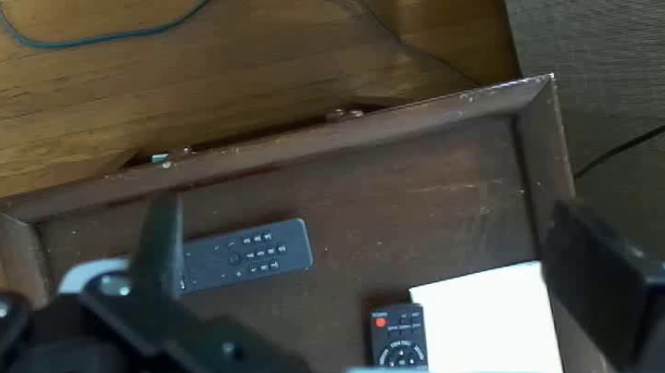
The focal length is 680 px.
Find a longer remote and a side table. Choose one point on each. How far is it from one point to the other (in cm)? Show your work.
Longer remote: at (398, 338), depth ~ 60.9 cm
Side table: at (421, 178), depth ~ 62.1 cm
Gap across the image ~ 14.5 cm
Depth gap = 62.1 - 60.9 = 1.2 cm
Straight-line distance = sqrt(gap across the image**2 + depth gap**2) = sqrt(14.5**2 + 1.2**2) = 14.5 cm
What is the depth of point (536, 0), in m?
1.124
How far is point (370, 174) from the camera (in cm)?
61.9
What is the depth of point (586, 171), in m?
1.108
